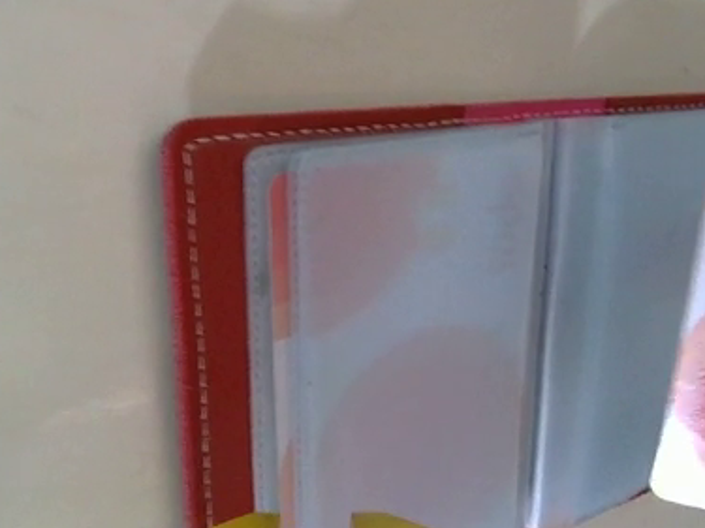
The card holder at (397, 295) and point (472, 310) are 0.8 inches apart.
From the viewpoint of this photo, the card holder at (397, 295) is 5.1 inches away.
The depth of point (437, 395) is 5.6 inches.
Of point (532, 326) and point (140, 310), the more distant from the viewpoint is point (532, 326).
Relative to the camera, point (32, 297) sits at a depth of 4.1 inches.
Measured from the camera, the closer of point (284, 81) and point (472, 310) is point (284, 81).
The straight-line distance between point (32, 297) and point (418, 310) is 2.6 inches.
